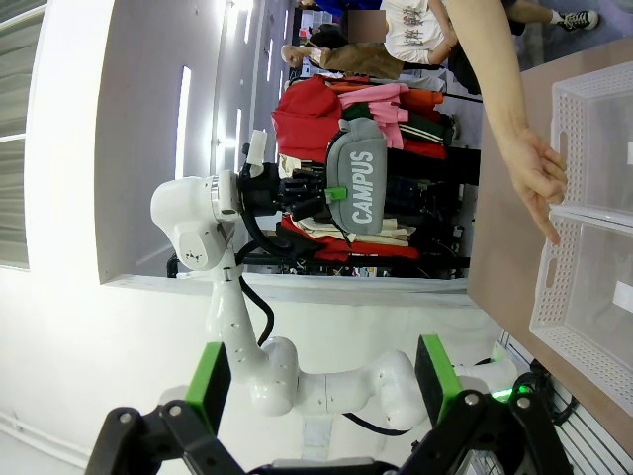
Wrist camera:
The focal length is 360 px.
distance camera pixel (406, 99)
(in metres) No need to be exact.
Roughly 1.7 m
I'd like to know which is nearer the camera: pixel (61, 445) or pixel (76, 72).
Pixel (76, 72)
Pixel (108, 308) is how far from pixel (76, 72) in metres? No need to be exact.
Roughly 1.4 m
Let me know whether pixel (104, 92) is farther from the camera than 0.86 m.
Yes
